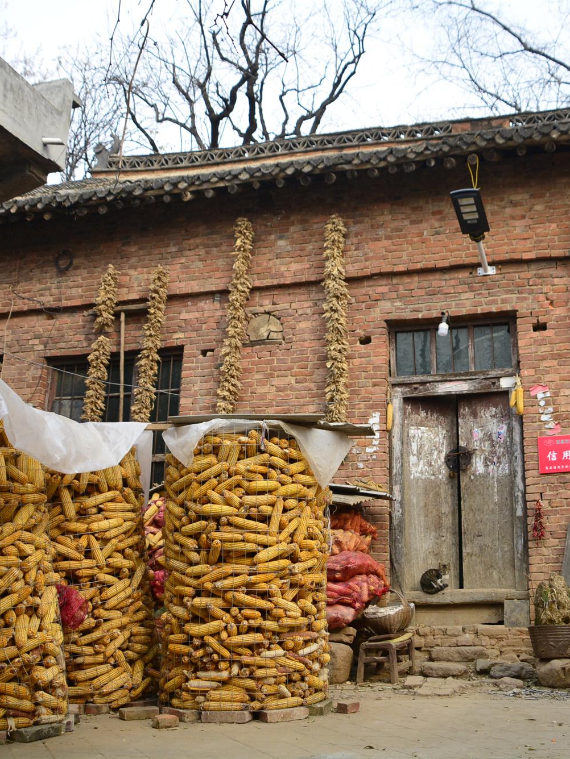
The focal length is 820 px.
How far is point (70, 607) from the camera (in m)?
5.594
